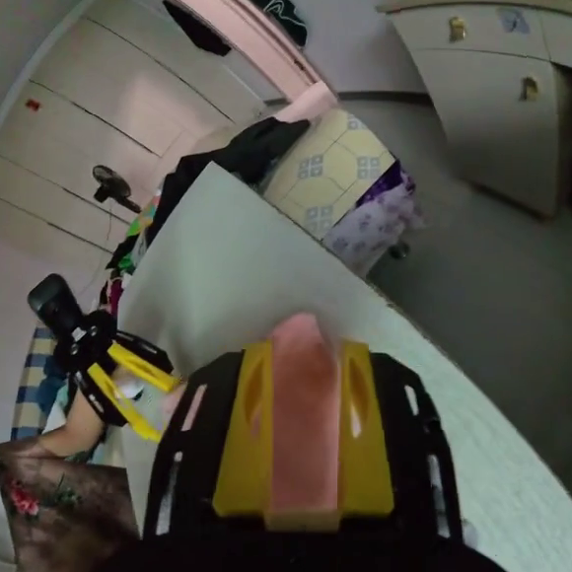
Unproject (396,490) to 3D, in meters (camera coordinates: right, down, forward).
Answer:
(0.026, 0.048, 0.051)

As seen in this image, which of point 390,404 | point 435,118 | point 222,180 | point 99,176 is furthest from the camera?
point 99,176

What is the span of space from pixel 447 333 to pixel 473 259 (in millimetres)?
261

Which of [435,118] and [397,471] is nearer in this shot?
[397,471]

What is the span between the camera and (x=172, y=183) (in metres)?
0.860

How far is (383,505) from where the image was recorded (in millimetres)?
48

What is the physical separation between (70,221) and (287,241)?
119.52 inches

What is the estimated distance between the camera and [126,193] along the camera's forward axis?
6.393 feet

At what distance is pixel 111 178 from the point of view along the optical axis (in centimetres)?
182.7

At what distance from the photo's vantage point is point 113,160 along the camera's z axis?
2.277m

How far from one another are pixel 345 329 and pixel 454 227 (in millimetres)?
893

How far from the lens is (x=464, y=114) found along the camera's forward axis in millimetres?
598

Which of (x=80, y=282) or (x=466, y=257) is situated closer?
(x=466, y=257)

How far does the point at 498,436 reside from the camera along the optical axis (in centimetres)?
9.1

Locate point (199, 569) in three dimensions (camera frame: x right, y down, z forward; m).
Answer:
(-0.018, 0.051, 0.033)

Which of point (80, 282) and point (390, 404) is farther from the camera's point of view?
point (80, 282)

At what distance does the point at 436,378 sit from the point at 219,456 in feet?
0.376

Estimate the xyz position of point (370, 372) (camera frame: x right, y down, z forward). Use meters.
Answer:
(0.030, 0.030, 0.091)

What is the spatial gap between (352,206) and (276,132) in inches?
17.18

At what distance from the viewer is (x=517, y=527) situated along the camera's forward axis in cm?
6.3

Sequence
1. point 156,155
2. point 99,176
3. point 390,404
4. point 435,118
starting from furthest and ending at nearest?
1. point 156,155
2. point 99,176
3. point 435,118
4. point 390,404

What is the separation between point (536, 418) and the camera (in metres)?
0.463

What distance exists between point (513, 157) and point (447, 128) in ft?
0.711
